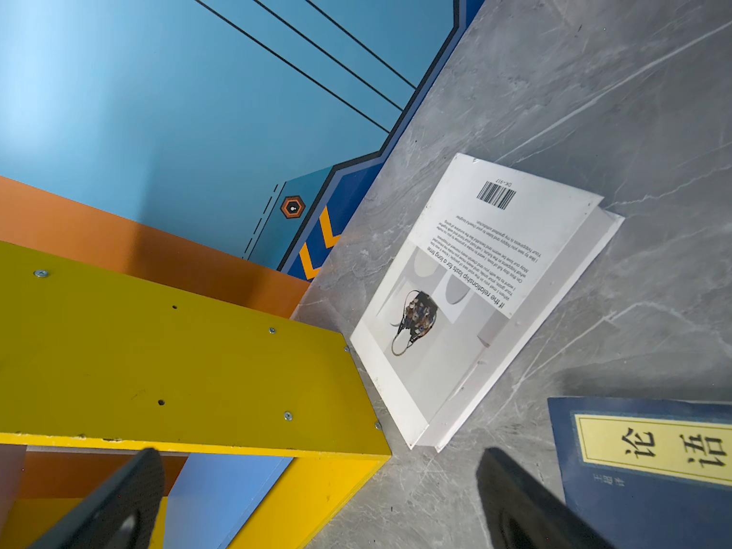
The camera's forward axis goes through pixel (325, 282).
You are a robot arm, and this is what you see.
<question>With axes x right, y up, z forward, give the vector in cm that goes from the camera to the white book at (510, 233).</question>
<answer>(17.4, 3.9, 29.3)</answer>
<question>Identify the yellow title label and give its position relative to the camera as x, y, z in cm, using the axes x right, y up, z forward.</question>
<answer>(20.4, -10.2, 21.9)</answer>
